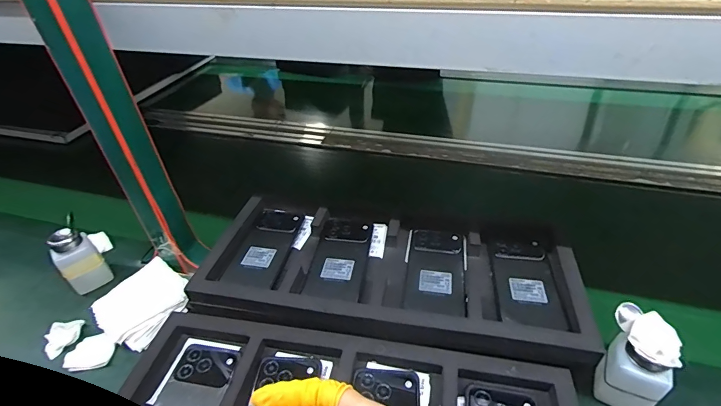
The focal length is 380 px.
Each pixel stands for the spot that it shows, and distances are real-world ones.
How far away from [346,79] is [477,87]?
41.96 inches

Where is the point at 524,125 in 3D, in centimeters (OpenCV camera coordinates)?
(93.5, -44.3, 218.9)

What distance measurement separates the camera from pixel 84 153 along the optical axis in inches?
39.87

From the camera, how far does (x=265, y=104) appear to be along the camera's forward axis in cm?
202.8

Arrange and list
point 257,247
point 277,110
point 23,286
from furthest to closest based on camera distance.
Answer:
point 277,110 > point 23,286 > point 257,247

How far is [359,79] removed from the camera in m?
1.356

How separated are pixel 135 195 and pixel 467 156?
26.42 inches

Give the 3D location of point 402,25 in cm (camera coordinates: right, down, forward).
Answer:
(3.9, -16.6, 35.8)

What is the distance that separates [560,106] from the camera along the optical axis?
219.2cm

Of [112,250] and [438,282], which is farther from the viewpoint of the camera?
[112,250]

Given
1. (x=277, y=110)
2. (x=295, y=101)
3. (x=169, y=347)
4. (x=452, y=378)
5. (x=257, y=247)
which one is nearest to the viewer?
(x=452, y=378)

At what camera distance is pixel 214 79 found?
57.81 inches

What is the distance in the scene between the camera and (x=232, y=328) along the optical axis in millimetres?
480

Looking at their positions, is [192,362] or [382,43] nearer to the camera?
[382,43]

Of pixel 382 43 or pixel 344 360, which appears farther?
pixel 344 360

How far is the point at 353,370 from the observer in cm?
44.0

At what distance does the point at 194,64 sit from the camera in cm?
138.2

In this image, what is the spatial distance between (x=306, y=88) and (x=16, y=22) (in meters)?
1.039

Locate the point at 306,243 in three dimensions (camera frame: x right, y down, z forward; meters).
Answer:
(-0.081, 0.061, 0.577)

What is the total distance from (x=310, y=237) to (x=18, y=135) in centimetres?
86.5

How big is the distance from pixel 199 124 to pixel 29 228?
0.452m

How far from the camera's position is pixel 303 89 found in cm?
143.2

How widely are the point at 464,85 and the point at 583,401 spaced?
192.1 centimetres
